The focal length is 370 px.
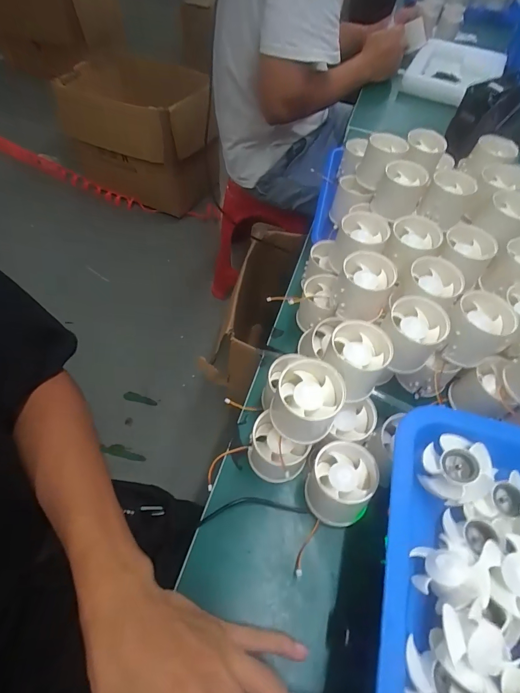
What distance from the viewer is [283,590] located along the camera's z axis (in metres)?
0.29

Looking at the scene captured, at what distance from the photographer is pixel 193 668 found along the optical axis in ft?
0.74

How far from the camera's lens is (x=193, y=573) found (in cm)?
29.4

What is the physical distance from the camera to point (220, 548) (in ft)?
1.01

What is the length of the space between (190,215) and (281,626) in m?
1.54

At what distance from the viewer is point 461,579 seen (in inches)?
8.62

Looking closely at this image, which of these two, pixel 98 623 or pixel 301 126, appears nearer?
pixel 98 623

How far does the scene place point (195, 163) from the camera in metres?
1.33

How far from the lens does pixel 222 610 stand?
28.1 centimetres

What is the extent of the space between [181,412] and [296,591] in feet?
2.85

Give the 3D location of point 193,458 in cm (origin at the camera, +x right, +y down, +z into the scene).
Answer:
(-20.2, 34.0, 111.4)

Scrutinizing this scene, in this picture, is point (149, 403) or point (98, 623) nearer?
point (98, 623)

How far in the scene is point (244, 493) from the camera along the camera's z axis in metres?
0.33

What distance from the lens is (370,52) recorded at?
756 millimetres

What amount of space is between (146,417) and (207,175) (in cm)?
89.3

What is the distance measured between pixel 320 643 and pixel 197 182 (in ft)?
4.68

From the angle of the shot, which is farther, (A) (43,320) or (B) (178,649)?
(A) (43,320)

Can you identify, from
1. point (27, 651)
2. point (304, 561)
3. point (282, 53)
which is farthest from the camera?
point (282, 53)

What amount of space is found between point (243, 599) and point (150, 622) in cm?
7.4

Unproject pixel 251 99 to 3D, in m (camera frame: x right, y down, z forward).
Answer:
(-0.019, -0.523, 0.774)

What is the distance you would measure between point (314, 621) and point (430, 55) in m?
1.08

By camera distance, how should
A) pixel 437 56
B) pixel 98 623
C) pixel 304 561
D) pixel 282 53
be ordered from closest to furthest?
pixel 98 623 < pixel 304 561 < pixel 282 53 < pixel 437 56

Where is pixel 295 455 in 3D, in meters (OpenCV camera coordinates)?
(0.031, 0.094, 0.315)
